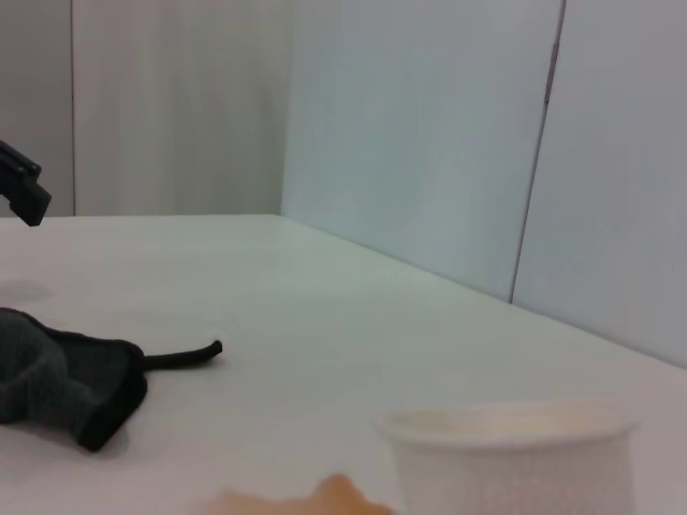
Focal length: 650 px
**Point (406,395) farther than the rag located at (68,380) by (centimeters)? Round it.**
9 centimetres.

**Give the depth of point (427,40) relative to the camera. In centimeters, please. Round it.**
63 centimetres.

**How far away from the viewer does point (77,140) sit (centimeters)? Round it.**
165 centimetres.

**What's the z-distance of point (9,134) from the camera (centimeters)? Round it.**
161 centimetres.

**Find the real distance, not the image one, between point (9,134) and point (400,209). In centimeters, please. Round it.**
132 centimetres.

